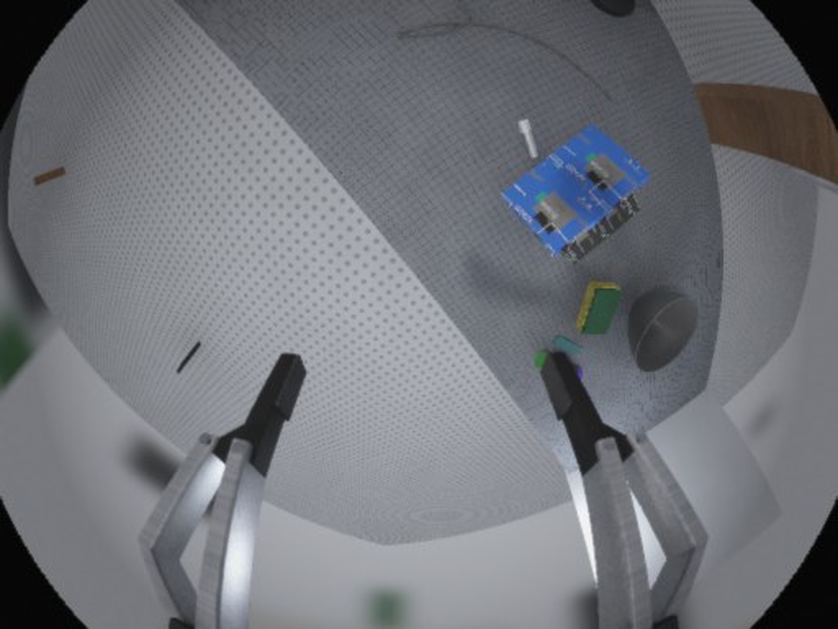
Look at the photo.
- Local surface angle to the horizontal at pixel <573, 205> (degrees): 47°
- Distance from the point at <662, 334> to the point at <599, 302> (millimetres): 210 millimetres
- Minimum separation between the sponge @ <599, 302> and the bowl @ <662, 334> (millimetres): 40 millimetres
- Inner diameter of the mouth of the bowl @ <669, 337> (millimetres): 159 millimetres
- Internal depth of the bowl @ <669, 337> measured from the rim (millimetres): 86 millimetres
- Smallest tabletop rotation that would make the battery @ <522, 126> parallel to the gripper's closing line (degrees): 68°
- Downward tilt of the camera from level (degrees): 57°
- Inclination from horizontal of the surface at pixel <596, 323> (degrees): 1°
